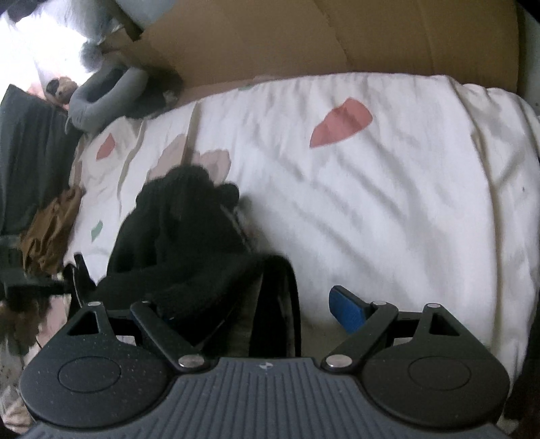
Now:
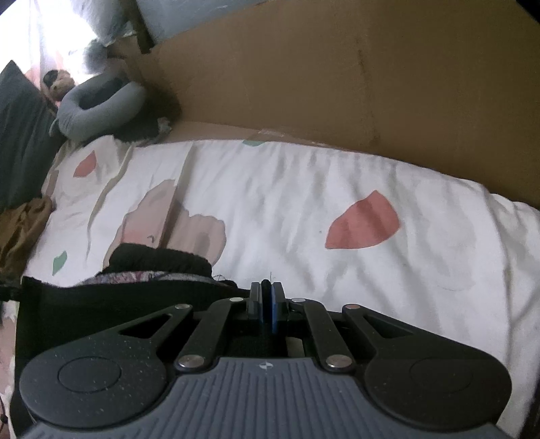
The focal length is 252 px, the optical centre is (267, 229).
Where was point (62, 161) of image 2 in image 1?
[83, 151]
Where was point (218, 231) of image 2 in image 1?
[224, 158]
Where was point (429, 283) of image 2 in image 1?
[403, 158]
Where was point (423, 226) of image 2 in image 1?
[394, 116]
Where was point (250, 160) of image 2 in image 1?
[245, 100]
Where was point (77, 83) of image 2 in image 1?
[79, 84]
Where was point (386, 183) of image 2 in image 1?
[358, 90]
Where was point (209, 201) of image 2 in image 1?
[215, 139]
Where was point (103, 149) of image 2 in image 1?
[118, 129]
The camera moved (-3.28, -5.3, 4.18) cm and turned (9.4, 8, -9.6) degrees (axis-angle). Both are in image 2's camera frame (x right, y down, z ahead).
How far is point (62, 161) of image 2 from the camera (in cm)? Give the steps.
In image 1: (83, 151)
Lens distortion: too large to triangulate
Estimated depth ≈ 51.7 cm
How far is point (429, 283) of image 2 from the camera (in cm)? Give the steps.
In image 1: (403, 158)
Lens distortion: too large to triangulate
Estimated depth ≈ 16.5 cm
